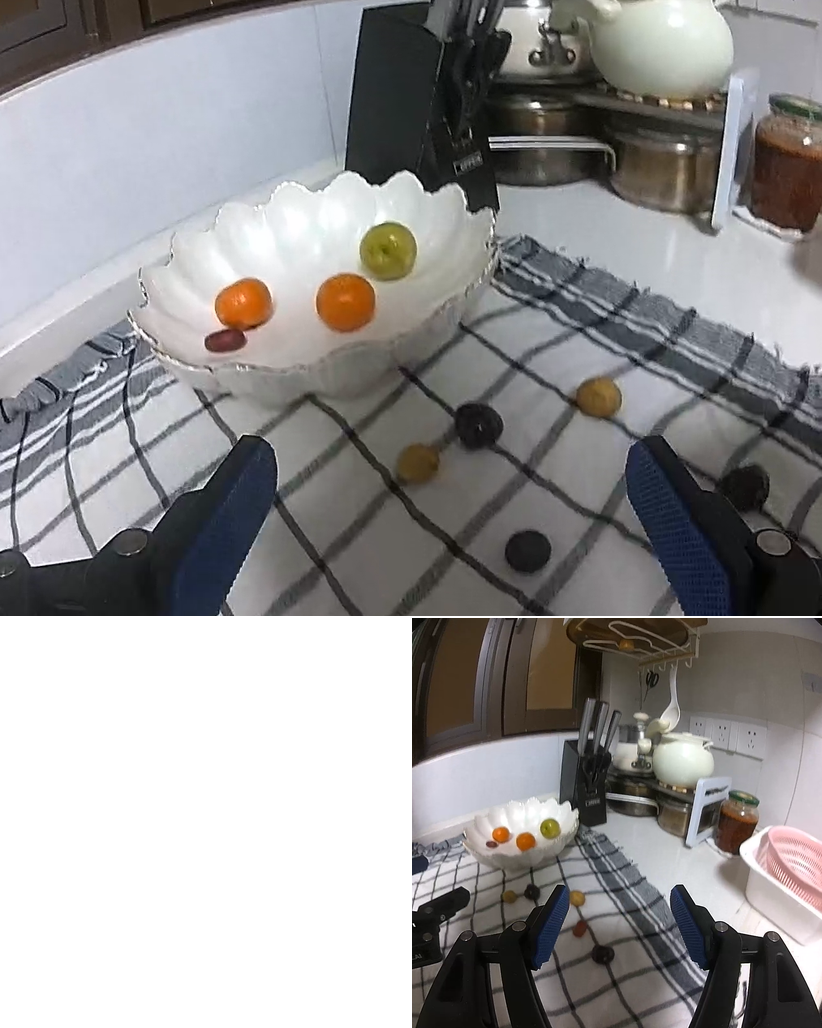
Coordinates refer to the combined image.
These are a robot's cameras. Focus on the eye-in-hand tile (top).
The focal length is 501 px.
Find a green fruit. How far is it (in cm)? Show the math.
Pixel: (387, 251)
Edge pixels: (359, 251), (418, 251)
Apparent span = 418 − 359 = 59 px
Real span ≈ 4.8 cm
Depth = focal length × real span / apparent span = 501 × 4.8 / 59 = 40.8 cm
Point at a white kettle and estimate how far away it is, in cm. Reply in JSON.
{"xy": [660, 40], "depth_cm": 39.6}
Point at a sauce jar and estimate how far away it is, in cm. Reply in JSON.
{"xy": [792, 170], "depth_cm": 43.0}
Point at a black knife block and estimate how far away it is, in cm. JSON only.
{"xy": [424, 112], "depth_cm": 42.4}
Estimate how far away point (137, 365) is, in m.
0.36
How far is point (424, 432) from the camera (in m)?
0.30
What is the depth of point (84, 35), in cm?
38.2
